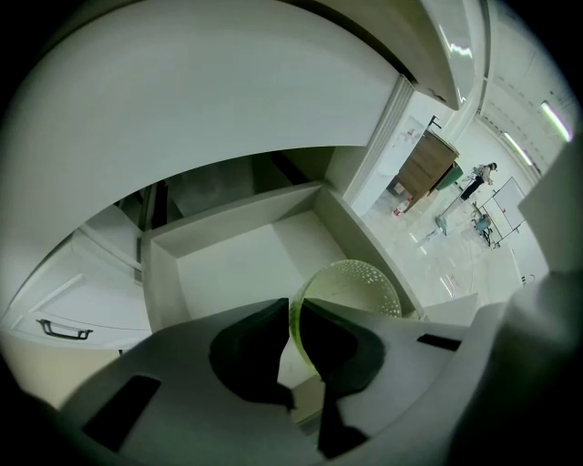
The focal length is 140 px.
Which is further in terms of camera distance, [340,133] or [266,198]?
[266,198]

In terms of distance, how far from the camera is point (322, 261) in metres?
0.192

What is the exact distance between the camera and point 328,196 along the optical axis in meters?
0.201

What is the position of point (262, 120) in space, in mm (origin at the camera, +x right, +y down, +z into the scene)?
(-18, -70, 72)

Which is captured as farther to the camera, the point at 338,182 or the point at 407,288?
the point at 338,182

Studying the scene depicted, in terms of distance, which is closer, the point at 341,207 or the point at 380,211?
the point at 341,207

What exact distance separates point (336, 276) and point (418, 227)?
1.641 m

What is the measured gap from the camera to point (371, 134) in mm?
126

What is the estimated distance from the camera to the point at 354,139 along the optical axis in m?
0.123

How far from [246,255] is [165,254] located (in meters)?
0.102

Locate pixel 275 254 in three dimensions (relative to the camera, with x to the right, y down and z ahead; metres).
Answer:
(-0.022, 0.031, 0.185)

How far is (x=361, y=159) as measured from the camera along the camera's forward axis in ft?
0.515

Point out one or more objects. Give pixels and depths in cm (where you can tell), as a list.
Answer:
- drawer (232, 265): 16.7 cm
- handle (64, 330)

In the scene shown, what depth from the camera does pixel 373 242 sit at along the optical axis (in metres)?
0.162

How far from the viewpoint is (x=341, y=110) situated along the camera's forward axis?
0.290 ft

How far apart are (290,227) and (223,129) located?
0.524ft

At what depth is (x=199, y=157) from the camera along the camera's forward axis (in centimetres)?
7.0
